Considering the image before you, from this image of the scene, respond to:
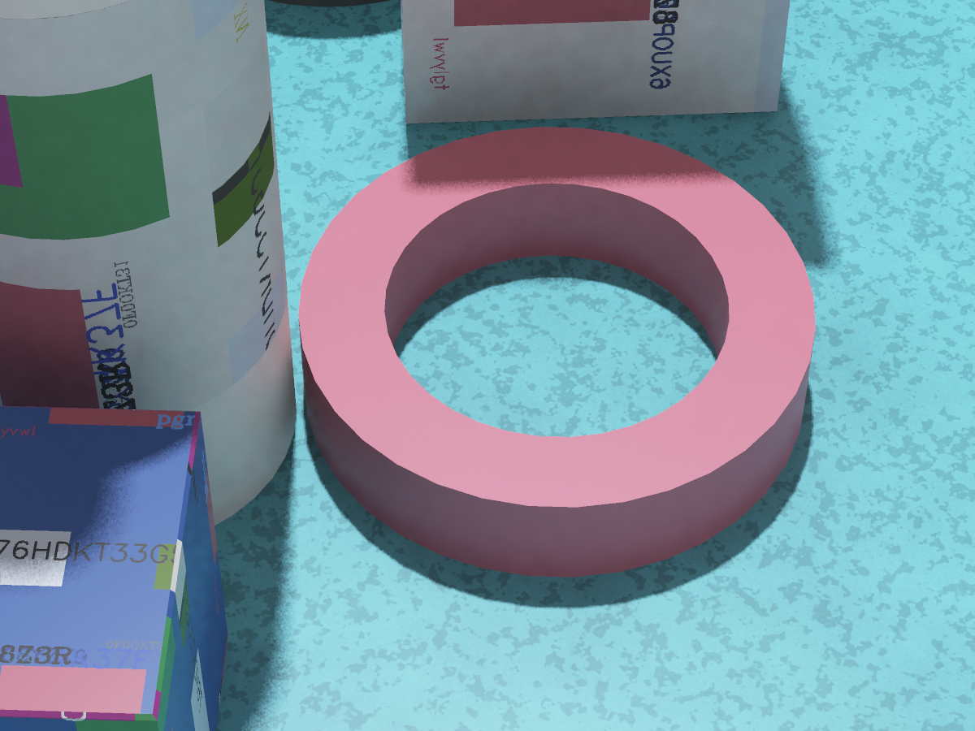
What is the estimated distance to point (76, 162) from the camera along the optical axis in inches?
18.64

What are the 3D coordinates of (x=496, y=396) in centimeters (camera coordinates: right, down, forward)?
(0.2, 0.7, 58.9)

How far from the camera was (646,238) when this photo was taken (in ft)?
1.982

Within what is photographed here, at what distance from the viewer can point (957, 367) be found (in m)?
0.595

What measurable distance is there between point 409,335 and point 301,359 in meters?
0.030

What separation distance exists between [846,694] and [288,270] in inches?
6.68

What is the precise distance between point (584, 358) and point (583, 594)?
67mm

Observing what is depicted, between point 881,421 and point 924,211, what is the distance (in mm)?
68

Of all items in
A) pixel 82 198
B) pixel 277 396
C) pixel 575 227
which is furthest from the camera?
pixel 575 227

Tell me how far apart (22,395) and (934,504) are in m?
0.198

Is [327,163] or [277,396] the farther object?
[327,163]

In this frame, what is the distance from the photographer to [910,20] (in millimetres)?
674

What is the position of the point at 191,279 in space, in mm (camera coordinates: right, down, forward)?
(-58, -17, 508)

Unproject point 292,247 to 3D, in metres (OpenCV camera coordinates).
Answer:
(-0.046, -0.028, 0.620)

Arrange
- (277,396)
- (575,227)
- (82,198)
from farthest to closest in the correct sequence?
(575,227)
(277,396)
(82,198)

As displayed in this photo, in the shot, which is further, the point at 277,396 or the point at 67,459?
the point at 277,396

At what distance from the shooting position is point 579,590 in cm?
55.3

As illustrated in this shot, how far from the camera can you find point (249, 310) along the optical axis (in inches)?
20.84

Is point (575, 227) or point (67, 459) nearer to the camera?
point (67, 459)

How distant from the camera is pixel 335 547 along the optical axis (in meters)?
0.561

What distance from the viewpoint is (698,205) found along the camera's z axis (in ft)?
1.954

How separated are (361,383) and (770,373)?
88 mm

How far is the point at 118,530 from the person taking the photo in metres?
0.471
